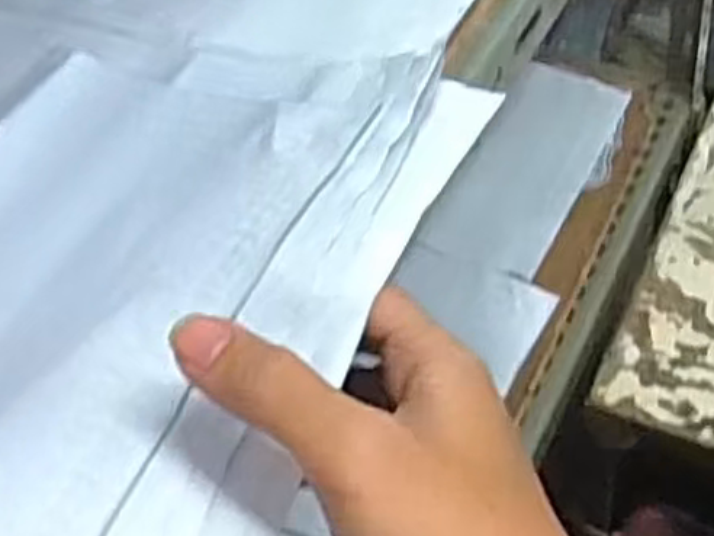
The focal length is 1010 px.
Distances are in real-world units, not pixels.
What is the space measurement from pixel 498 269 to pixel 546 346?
85 millimetres

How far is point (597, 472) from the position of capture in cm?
97.9

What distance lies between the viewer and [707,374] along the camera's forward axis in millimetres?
822

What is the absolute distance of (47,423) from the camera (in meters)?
0.333

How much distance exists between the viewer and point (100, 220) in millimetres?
386

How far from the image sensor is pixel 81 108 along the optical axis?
1.386ft

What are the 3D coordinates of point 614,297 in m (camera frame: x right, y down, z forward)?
(0.222, 0.027, 0.865)

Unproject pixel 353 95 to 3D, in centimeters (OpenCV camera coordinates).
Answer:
(0.0, -6.4, 38.5)

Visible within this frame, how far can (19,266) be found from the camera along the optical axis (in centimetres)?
38.2

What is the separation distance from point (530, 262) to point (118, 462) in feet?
1.929

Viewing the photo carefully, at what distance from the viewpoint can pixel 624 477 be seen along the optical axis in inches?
38.35

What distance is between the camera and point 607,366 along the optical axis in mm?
842

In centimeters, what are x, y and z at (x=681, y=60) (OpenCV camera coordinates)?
(32.4, -20.9, 97.7)

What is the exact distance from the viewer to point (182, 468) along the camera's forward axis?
1.007ft

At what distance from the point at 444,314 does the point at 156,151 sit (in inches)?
18.20

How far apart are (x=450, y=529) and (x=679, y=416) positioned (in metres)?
0.609

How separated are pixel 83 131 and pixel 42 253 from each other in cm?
5.6
